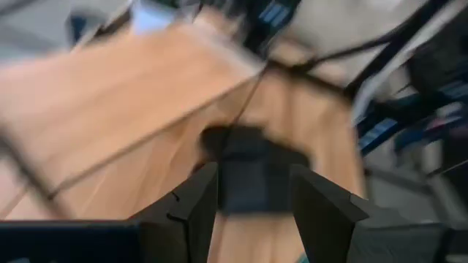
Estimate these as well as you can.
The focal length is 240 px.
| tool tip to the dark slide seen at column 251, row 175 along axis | 285 mm |
